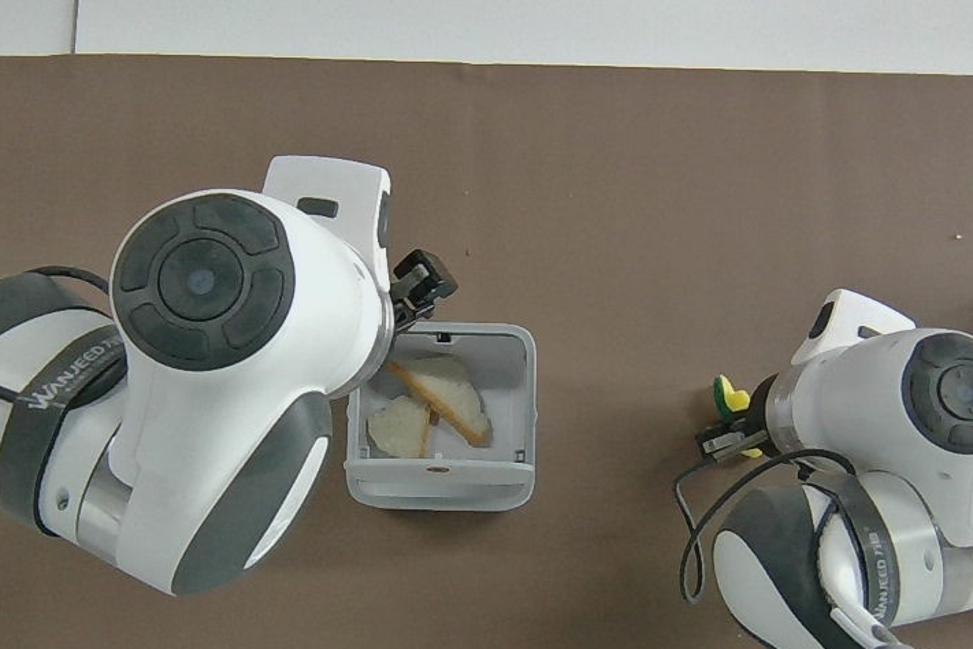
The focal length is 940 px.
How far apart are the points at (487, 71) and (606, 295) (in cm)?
25.5
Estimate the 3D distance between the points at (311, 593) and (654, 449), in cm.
34.6
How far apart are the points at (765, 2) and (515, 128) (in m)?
0.287
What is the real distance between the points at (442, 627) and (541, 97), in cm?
52.3
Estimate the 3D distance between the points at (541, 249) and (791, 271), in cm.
24.1
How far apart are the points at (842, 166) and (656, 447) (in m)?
0.338
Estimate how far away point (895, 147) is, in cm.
92.6
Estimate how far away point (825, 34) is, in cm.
94.3
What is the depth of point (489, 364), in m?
0.885
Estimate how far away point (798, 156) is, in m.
0.925
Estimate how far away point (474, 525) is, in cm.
86.7
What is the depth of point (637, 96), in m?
0.930
